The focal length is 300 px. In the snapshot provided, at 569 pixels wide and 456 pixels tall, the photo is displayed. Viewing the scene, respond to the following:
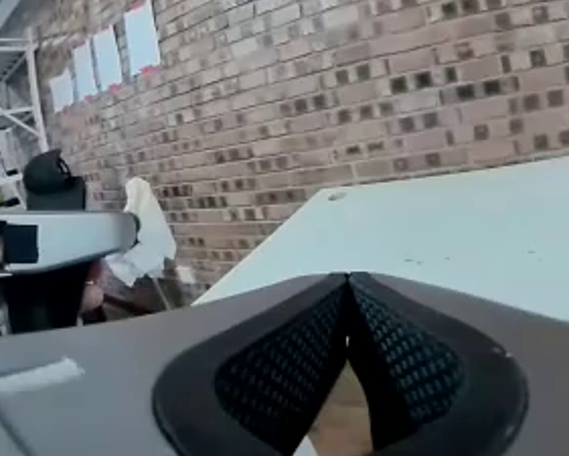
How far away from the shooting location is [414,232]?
0.574 meters

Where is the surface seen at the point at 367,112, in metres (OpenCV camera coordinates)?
(0.246, -0.340, 0.844)

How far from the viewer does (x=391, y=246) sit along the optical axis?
1.817ft

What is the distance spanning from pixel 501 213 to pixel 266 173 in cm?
79.8

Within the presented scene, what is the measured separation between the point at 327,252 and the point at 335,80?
0.552m

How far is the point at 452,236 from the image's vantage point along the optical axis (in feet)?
1.674

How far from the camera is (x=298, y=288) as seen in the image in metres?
0.105

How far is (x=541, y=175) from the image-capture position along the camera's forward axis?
1.896 feet

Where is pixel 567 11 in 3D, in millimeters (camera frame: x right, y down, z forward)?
(744, -519, 440)

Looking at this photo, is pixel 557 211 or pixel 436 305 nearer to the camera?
pixel 436 305

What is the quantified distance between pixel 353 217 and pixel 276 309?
2.169 ft

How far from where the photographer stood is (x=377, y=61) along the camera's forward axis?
75.9cm

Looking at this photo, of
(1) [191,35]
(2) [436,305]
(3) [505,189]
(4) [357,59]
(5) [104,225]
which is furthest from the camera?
(1) [191,35]

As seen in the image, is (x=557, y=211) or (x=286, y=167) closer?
(x=557, y=211)

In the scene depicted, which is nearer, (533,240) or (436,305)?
(436,305)

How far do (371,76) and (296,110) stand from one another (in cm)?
27.9

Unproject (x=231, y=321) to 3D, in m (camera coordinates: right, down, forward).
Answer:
(-0.014, 0.025, 0.088)

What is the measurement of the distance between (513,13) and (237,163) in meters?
1.055

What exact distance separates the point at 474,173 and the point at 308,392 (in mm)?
845

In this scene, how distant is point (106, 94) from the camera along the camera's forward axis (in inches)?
55.94

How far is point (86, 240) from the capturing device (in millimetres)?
173

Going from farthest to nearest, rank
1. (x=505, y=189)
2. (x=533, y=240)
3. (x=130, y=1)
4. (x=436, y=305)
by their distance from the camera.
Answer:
1. (x=130, y=1)
2. (x=505, y=189)
3. (x=533, y=240)
4. (x=436, y=305)

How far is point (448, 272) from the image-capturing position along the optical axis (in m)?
0.428
